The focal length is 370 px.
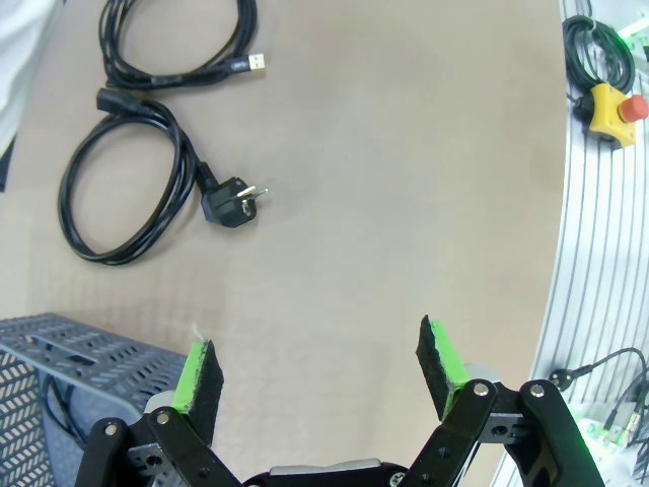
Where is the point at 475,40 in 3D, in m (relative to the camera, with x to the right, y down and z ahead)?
(0.147, -0.206, 0.302)

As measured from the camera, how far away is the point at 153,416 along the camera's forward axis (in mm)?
86

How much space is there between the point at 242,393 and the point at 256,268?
0.115 m

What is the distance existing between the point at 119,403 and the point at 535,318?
1.136 ft

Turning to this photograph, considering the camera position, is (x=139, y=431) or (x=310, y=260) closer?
(x=139, y=431)

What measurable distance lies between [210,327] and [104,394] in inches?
5.19

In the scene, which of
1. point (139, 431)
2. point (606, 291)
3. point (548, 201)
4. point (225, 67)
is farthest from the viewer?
point (606, 291)

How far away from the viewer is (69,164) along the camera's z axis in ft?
0.967

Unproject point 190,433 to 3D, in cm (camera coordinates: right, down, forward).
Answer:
(-3.5, 4.7, 8.1)

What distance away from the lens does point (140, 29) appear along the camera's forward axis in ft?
0.995

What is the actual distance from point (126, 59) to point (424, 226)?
33.8 cm

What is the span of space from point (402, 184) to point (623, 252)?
0.433 m

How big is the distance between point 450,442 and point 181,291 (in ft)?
0.926

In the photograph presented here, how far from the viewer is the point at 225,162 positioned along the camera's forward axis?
12.04 inches

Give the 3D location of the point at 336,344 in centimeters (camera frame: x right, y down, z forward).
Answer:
(0.9, 8.2, 30.7)

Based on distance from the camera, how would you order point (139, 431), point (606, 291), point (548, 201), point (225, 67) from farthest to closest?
point (606, 291)
point (548, 201)
point (225, 67)
point (139, 431)

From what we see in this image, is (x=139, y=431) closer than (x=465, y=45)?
Yes

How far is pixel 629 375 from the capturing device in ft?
1.467

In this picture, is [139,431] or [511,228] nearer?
[139,431]

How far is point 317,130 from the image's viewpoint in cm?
30.5

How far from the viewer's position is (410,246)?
0.306m

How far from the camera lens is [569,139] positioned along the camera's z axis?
44.7 cm

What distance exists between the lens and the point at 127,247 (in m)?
0.288
